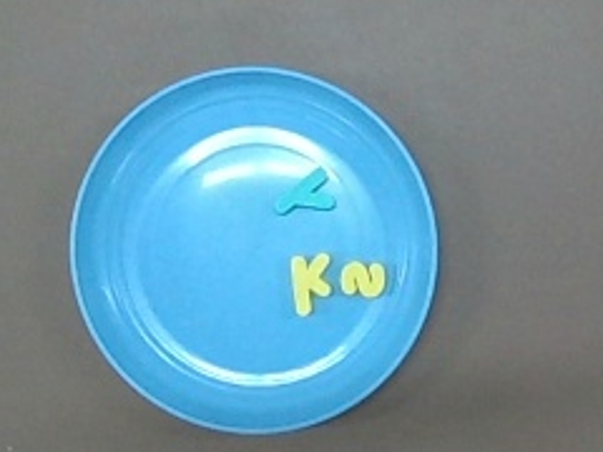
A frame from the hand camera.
The blue plate at 169,279 is at a depth of 54.0 centimeters.
The estimated width of the blue plate at 169,279 is 19.8 centimeters.
